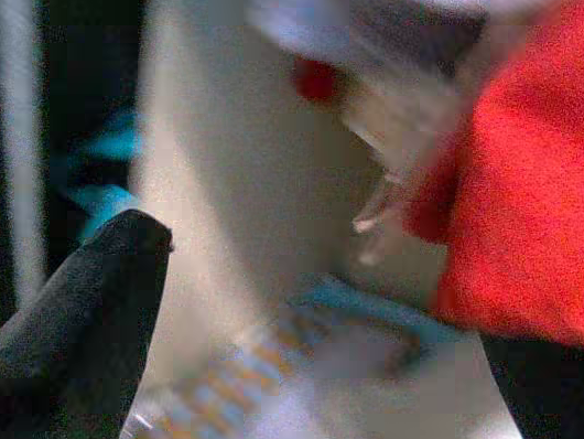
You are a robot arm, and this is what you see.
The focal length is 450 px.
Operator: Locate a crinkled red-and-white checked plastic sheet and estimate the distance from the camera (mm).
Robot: Not in view.
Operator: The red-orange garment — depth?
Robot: 63 millimetres.
